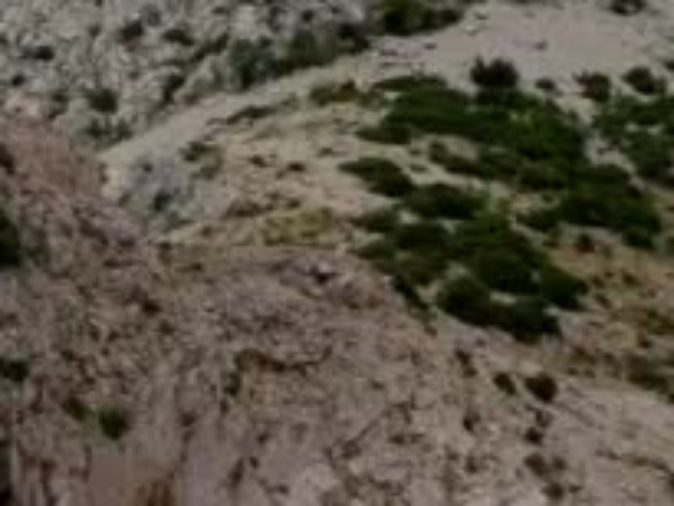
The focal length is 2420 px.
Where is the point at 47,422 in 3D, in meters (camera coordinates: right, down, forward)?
(-7.85, 4.60, 65.38)

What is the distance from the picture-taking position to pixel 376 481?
69.3 m

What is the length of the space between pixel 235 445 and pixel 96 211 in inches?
338

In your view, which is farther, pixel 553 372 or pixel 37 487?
pixel 553 372

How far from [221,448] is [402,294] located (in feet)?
39.3

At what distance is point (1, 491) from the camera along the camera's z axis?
64.5 meters

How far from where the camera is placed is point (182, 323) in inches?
2772

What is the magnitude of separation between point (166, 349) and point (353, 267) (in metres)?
10.2

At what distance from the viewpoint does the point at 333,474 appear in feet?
227

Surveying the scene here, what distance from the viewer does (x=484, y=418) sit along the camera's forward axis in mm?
72717

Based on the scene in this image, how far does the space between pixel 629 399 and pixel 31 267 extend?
69.9ft

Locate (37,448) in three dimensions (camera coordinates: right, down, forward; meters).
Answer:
(-8.05, 5.27, 64.80)

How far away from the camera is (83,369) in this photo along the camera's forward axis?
2651 inches

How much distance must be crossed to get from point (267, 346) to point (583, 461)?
33.0ft

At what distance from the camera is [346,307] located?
246 feet

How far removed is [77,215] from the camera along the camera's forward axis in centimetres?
7092

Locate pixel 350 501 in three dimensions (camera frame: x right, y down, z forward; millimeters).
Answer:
(371, 7047, 68787)

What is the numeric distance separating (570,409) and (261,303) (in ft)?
34.3

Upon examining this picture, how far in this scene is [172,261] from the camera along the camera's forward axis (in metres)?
73.6
